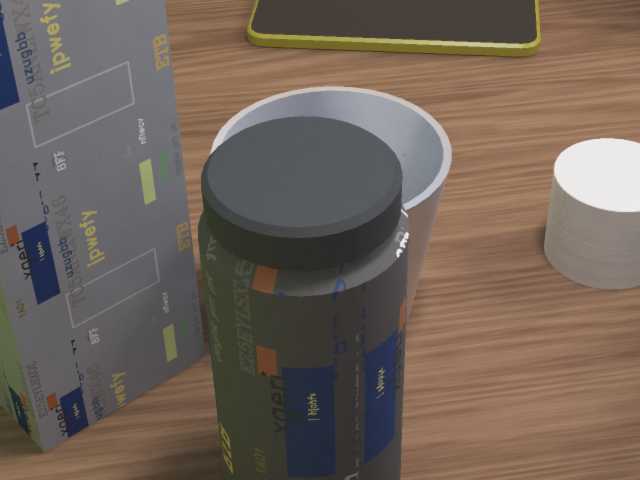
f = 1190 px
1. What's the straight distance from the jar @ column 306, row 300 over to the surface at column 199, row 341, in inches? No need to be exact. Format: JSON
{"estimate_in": 6}
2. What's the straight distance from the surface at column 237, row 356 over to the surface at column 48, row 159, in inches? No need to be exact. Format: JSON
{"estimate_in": 3}
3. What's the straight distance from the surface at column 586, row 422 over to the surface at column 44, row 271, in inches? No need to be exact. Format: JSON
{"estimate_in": 8}
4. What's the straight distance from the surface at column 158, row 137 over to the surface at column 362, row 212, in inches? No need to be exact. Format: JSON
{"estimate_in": 4}
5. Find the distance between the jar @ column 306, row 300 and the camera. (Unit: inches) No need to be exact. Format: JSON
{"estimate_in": 12}
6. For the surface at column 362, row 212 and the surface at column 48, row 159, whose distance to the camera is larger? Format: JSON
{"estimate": "surface at column 48, row 159"}
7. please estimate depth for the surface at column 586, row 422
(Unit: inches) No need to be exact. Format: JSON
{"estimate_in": 17}
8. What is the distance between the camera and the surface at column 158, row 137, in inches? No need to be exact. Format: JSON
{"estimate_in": 15}
